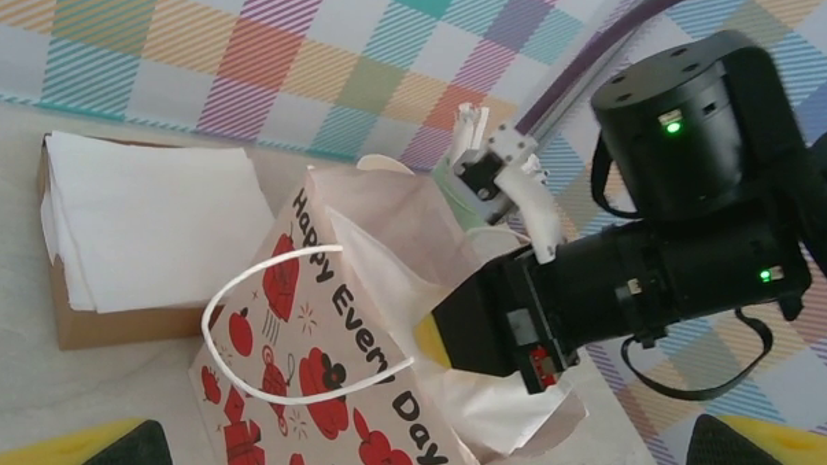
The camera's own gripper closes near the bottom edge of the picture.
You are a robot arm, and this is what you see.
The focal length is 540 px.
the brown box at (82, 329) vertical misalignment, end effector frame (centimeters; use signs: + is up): -18.2
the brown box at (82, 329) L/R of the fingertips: left
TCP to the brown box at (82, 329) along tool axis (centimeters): 29.1
